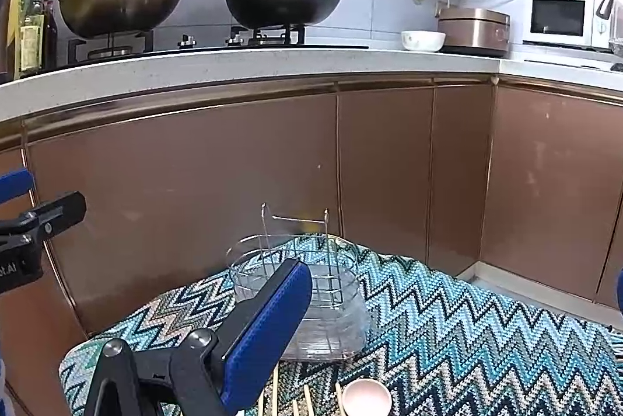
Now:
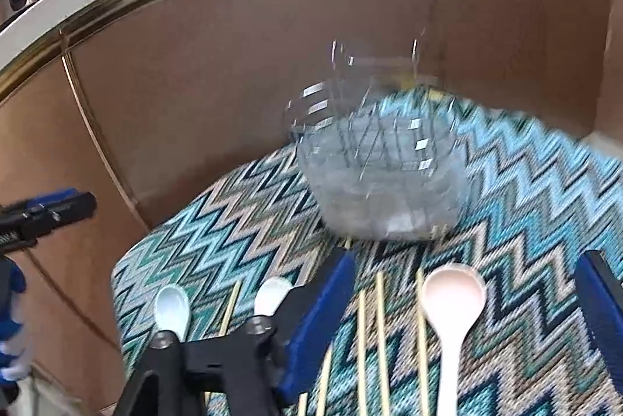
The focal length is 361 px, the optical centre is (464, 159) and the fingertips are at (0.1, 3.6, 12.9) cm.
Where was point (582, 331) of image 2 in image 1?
out of view
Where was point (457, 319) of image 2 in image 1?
out of view
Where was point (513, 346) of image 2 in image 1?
out of view
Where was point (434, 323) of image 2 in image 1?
out of view
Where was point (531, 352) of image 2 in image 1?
out of view
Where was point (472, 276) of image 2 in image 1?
[380, 384]
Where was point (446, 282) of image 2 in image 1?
[361, 389]
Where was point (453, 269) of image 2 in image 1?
[365, 380]
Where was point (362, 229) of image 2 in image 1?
[289, 353]
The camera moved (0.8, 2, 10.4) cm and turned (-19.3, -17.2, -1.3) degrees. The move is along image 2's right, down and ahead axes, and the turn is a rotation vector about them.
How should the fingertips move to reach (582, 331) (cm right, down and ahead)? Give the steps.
Match in image 1: out of view, so can't triangulate
Depth: about 24.8 cm
Right of the camera: about 9.2 cm
Down from the camera: about 13.4 cm
From the fingertips = (right, down, depth) - fingertips = (9.2, 13.4, 24.8) - (0.1, 3.6, 12.9) = (9.1, 9.8, 11.9) cm
Is that point where the fingertips would close? no
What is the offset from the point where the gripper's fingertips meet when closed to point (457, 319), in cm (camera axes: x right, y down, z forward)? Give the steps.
Match in image 1: out of view, so can't triangulate
Depth: about 25.6 cm
Right of the camera: about -0.6 cm
Down from the camera: about 12.2 cm
From the fingertips = (right, down, depth) - fingertips = (-0.6, 12.2, 25.6) - (0.1, 3.6, 12.9) = (-0.7, 8.6, 12.7) cm
Is that point where the fingertips would close? no
